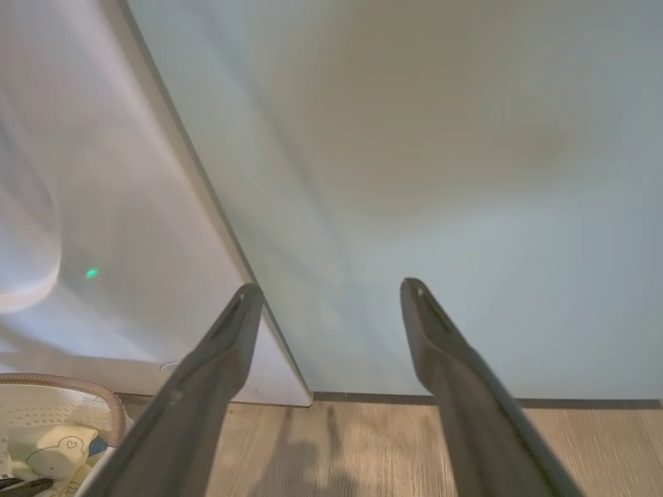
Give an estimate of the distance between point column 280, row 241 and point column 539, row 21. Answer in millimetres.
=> 160 millimetres
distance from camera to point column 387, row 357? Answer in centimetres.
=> 30.0 centimetres
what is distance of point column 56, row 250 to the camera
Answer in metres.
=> 0.240 metres
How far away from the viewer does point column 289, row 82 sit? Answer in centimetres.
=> 13.9 centimetres
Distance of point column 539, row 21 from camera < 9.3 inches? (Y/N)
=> Y
